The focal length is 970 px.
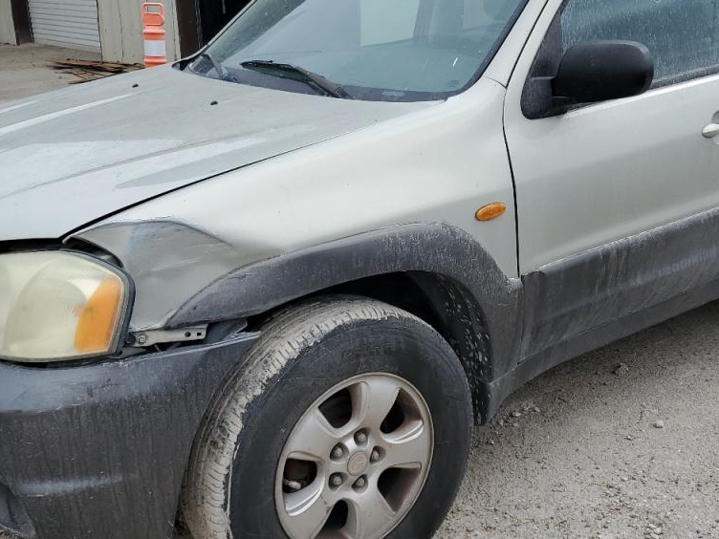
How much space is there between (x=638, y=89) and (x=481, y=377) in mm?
927

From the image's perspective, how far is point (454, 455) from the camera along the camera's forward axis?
2.67 meters

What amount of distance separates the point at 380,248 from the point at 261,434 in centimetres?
54

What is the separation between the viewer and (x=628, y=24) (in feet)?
9.78

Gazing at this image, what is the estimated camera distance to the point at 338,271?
2363 mm

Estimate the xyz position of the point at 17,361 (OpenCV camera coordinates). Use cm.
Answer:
(-73, 20, 212)

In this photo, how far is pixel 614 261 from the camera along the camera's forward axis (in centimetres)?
297

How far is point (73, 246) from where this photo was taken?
2161mm

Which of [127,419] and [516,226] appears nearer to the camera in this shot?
[127,419]

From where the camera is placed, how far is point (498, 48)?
2.73 meters

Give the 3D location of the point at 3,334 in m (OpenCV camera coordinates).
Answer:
(-0.76, 0.14, 2.12)

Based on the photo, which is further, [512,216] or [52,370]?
[512,216]

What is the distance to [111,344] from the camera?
2.11 m

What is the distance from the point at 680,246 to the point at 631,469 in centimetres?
76

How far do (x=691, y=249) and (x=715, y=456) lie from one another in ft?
2.32

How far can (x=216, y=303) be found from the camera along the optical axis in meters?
2.19

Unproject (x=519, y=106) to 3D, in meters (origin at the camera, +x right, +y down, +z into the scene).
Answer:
(0.45, -0.46, 2.69)

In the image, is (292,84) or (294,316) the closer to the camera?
(294,316)

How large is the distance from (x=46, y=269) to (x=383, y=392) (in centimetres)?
87

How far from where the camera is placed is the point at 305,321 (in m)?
2.35

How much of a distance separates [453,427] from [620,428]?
1.05m
